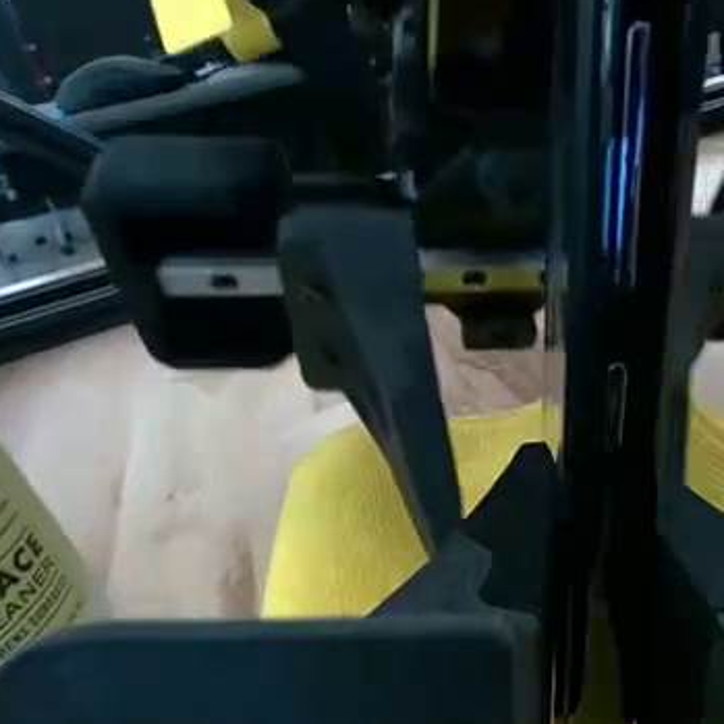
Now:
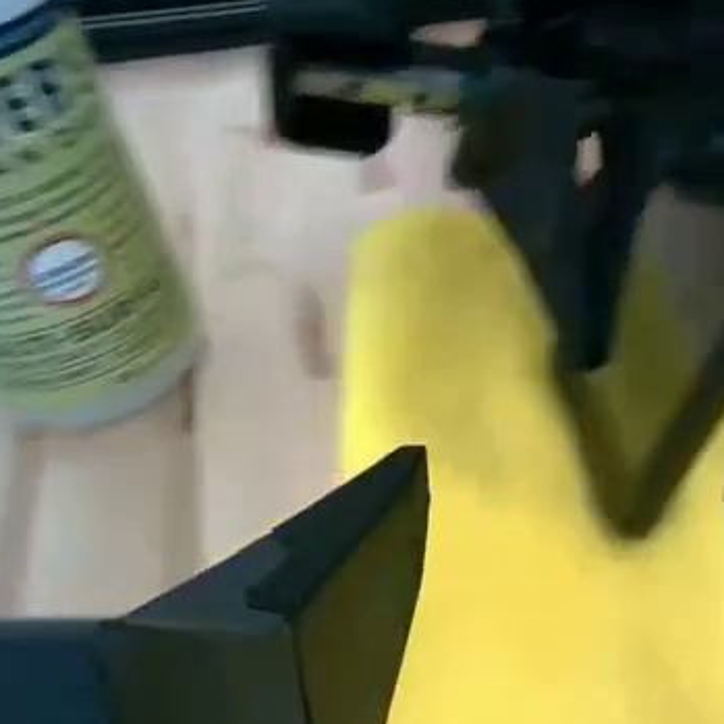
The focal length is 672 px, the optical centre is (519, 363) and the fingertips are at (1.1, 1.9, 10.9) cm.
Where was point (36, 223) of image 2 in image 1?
out of view
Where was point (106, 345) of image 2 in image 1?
out of view
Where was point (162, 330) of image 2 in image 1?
[28, 636]
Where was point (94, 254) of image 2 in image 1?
out of view
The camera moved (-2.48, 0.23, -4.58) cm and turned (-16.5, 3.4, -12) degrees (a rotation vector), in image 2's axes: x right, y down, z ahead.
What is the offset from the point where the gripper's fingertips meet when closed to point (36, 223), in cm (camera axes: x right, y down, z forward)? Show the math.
In image 1: out of view, so can't triangulate
Depth: about 16.4 cm
Right of the camera = (x - centre x) * depth / focal length = (36 - 519) * 16.4 / 672 = -11.8 cm
Down from the camera = (y - centre y) * depth / focal length = (223 - 363) * 16.4 / 672 = -3.4 cm
Offset = (right, down, depth) - fingertips = (-11.8, -3.4, 16.4) - (1.1, 1.9, 10.9) = (-12.9, -5.3, 5.5) cm
If I closed now, would that point be between the fingertips? no
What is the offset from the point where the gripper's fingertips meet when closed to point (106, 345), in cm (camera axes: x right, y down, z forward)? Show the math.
In image 1: out of view, so can't triangulate
Depth: about 19.5 cm
Right of the camera = (x - centre x) * depth / focal length = (106 - 519) * 19.5 / 672 = -12.0 cm
Down from the camera = (y - centre y) * depth / focal length = (345 - 363) * 19.5 / 672 = -0.5 cm
Offset = (right, down, depth) - fingertips = (-12.0, -0.5, 19.5) - (1.1, 1.9, 10.9) = (-13.1, -2.4, 8.6) cm
If I closed now, would that point be between the fingertips? no
